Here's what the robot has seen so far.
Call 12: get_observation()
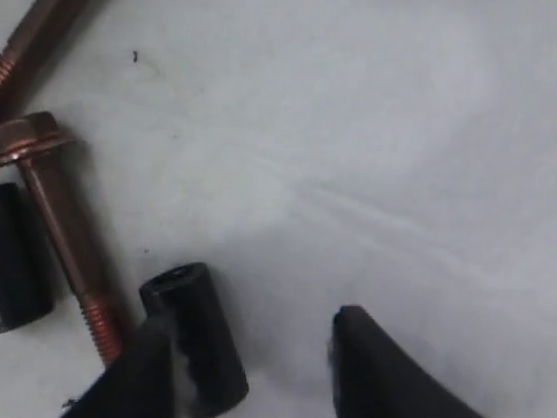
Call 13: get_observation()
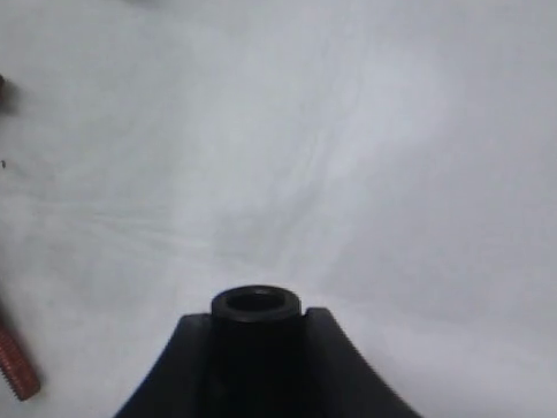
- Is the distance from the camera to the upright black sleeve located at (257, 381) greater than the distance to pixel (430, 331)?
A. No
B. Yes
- A
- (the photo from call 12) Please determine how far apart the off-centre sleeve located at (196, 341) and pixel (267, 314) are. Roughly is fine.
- 2 centimeters.
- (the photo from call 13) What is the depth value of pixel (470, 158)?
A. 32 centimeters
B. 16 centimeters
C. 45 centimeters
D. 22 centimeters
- D
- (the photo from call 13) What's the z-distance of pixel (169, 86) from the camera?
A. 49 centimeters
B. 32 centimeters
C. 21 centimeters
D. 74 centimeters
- C
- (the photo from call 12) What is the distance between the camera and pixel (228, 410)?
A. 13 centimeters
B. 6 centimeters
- A
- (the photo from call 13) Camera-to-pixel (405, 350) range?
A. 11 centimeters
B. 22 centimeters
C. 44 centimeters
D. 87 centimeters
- B
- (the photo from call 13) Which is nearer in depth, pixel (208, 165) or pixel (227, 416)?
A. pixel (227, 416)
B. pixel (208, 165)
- A
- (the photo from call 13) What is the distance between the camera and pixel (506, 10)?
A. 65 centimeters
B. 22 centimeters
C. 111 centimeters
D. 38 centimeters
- B
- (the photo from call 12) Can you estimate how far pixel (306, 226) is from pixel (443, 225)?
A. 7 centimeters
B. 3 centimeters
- B
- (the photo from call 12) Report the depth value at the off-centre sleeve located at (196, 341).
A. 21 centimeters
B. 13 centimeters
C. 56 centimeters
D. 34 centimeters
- B
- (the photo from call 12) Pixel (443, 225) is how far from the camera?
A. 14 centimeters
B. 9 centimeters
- A
